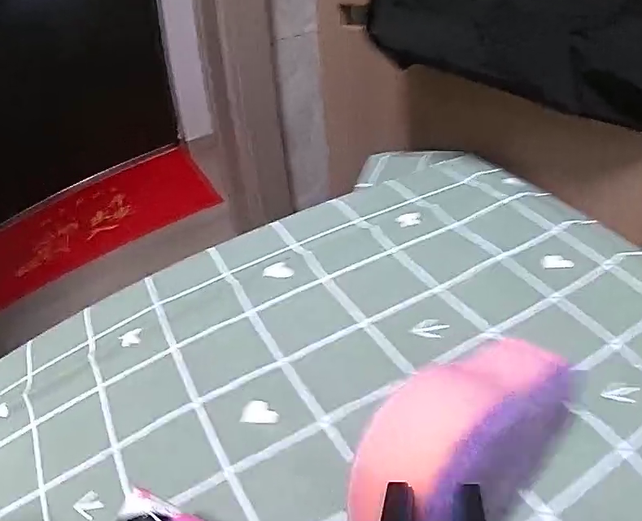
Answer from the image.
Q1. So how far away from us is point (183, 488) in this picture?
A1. The distance between the lens and point (183, 488) is 20 centimetres.

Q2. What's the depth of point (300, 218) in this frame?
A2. Point (300, 218) appears at a camera distance of 37 centimetres.

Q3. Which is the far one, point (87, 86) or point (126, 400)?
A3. Of point (87, 86) and point (126, 400), the one with the larger depth is point (87, 86).

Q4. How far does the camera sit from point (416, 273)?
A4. The camera is separated from point (416, 273) by 29 centimetres.

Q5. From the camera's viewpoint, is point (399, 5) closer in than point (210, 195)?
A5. yes

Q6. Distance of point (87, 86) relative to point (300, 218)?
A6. The direct distance between point (300, 218) and point (87, 86) works out to 179 centimetres.

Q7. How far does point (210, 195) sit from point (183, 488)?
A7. The distance separating point (183, 488) and point (210, 195) is roughly 152 centimetres.

